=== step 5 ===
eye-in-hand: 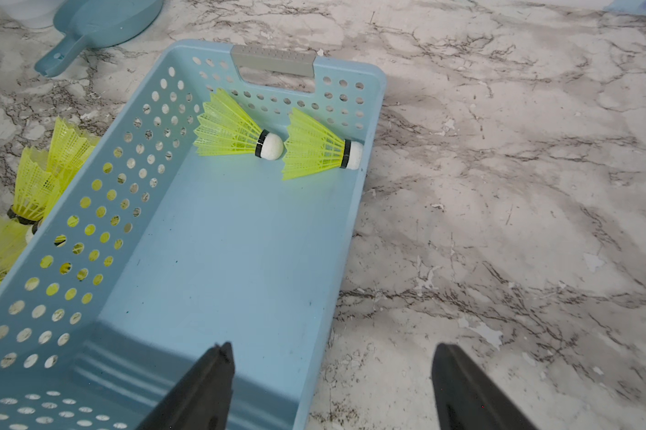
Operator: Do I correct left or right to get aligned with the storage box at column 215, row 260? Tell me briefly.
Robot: Left, that's it.
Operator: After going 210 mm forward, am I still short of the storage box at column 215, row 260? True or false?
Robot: False.
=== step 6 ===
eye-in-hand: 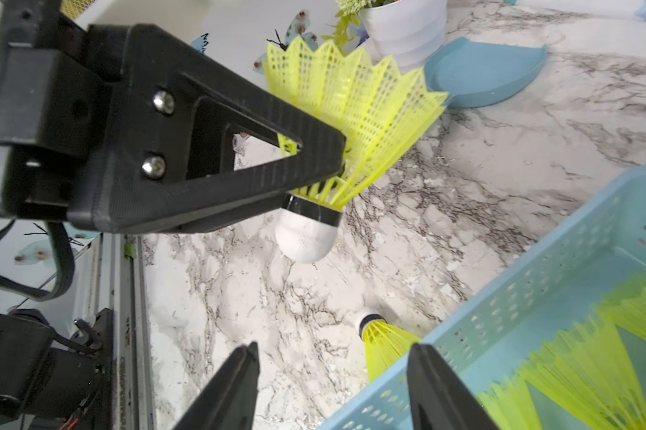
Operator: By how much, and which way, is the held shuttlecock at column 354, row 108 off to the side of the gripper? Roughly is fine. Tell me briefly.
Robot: Looks like 11 mm to the right.
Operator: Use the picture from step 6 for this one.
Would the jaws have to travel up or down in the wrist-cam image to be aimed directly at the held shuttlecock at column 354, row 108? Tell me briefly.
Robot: Needs to go up.
